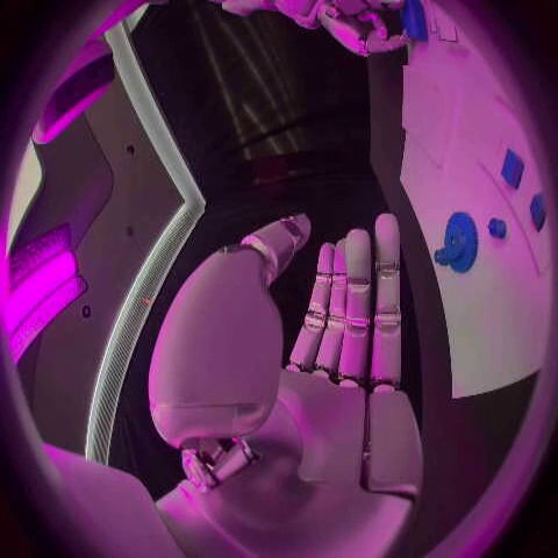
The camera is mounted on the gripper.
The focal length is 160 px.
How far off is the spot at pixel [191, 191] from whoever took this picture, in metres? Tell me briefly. The spot at pixel [191, 191] sits about 1.44 meters away.
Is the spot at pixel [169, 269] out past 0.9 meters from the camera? yes
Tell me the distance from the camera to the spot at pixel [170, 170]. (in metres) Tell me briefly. Looks like 1.26 meters.
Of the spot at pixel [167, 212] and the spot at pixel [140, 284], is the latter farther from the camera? no
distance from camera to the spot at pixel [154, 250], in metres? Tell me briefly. Close to 1.15 meters.
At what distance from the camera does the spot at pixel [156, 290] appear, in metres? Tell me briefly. 1.14 meters.
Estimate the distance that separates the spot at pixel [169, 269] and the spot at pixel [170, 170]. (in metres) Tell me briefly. The distance is about 0.85 meters.
